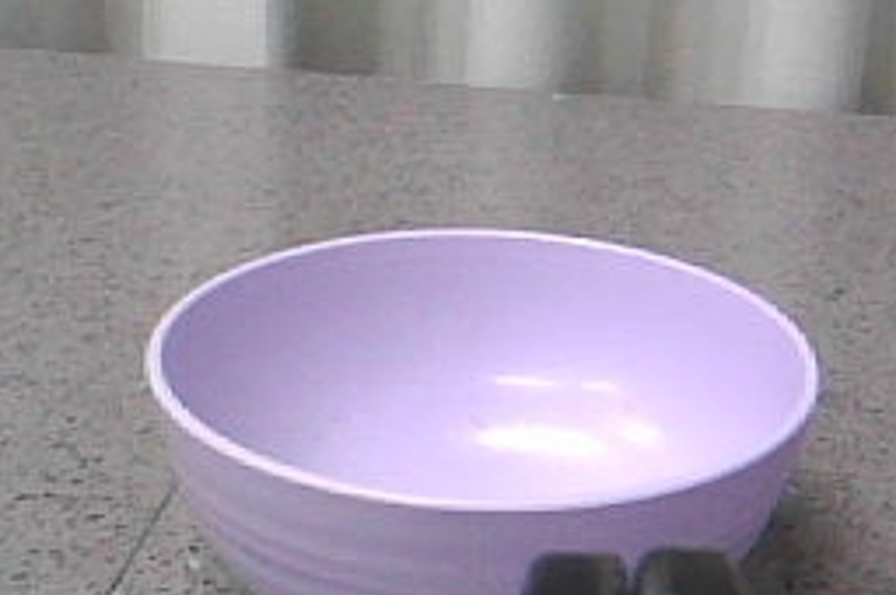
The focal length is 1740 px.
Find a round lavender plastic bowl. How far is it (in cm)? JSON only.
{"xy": [407, 414], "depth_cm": 40.2}
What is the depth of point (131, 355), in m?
0.477
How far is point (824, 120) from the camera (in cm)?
75.1
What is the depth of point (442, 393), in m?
0.407
